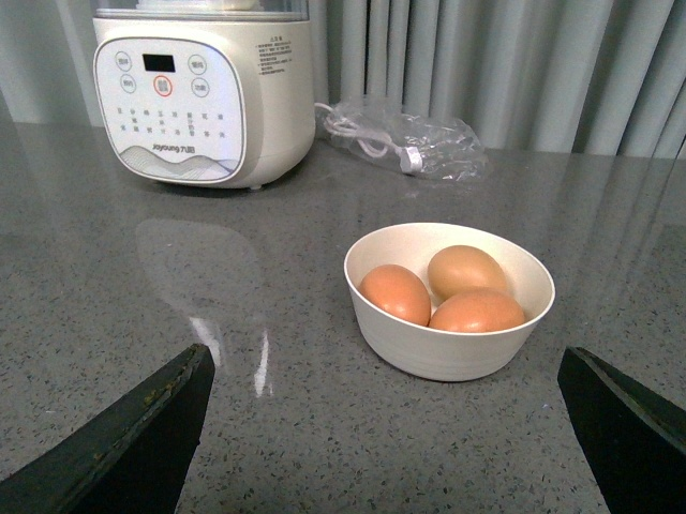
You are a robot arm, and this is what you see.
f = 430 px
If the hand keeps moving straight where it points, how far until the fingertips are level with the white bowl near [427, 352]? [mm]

It's 88 mm.

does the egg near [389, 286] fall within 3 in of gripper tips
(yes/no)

No

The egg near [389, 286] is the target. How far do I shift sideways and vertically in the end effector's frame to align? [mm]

Go 18 mm to the right and 64 mm down.

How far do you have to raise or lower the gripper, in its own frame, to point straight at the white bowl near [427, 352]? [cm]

Go 7.7 cm down.

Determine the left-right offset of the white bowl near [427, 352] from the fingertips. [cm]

About 3.4 cm to the right.

